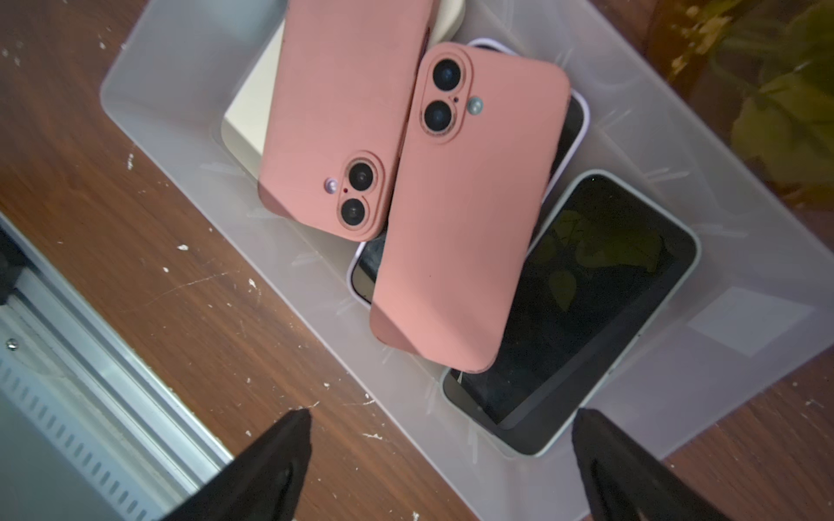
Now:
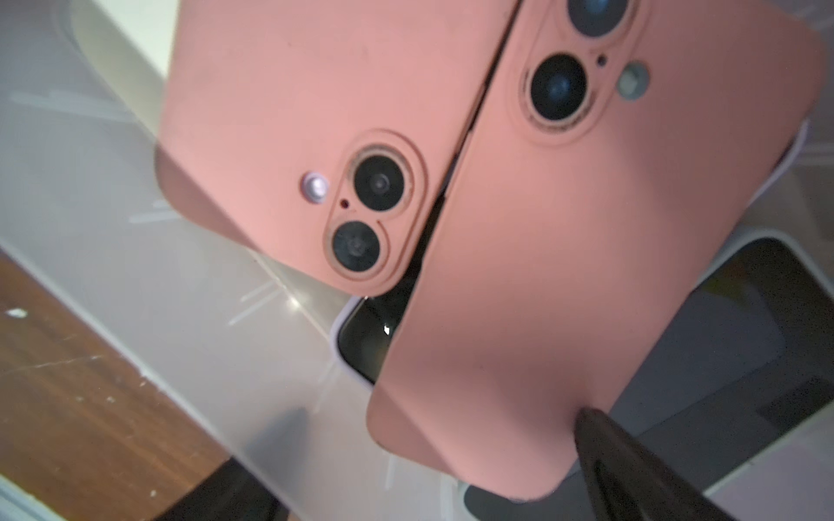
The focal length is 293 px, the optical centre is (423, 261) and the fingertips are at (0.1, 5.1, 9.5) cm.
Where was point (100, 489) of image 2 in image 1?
[216, 377]
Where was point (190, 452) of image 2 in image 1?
[275, 342]
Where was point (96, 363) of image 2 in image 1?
[223, 278]
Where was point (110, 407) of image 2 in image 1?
[228, 311]
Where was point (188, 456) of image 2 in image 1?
[273, 346]
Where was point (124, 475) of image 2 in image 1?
[231, 365]
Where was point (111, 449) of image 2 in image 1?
[225, 345]
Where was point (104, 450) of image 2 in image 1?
[222, 345]
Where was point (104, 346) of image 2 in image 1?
[230, 265]
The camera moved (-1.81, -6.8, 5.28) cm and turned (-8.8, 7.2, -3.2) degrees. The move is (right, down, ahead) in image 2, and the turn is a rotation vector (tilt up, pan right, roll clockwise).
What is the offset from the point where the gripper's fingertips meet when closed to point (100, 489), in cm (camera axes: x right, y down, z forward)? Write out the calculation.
In image 1: (216, 377)
Lens distortion: small
Corrected for the turn = (216, 377) rotated by (8.8, -7.2, 3.2) degrees = (162, 323)
Parallax in y = 323 − 489 = -166 px
Pixels from centre = 323 − 261 = 62 px
Depth = (focal length × move down − pixels from centre × move ahead) ÷ parallax = (293 × (-6.8) − 62 × 5.28) ÷ (-166) = (-1992.4 − 327.36) ÷ (-166) = -2319.76 ÷ (-166) = 14.0 cm
Right of the camera ≈ -15.6 cm
Down from the camera ≈ 10.2 cm
From the fingertips = (right, down, depth) − fingertips = (-15.6, 10.2, 14.0) − (0.1, 5.1, 9.5) = (-15.7, 5.1, 4.5) cm
Between the fingers? no
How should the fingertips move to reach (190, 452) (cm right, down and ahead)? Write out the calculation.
In image 1: (275, 342)
Lens distortion: small
Corrected for the turn = (275, 342) rotated by (8.8, -7.2, 3.2) degrees = (227, 290)
Parallax in y = 290 − 452 = -162 px
Pixels from centre = 290 − 261 = 29 px
Depth = (focal length × move down − pixels from centre × move ahead) ÷ parallax = (293 × (-6.8) − 29 × 5.28) ÷ (-162) = (-1992.4 − 153.12) ÷ (-162) = -2145.52 ÷ (-162) = 13.2 cm
Right of the camera ≈ -10.6 cm
Down from the camera ≈ 8.1 cm
From the fingertips = (right, down, depth) − fingertips = (-10.6, 8.1, 13.2) − (0.1, 5.1, 9.5) = (-10.7, 3.0, 3.7) cm
Between the fingers? no
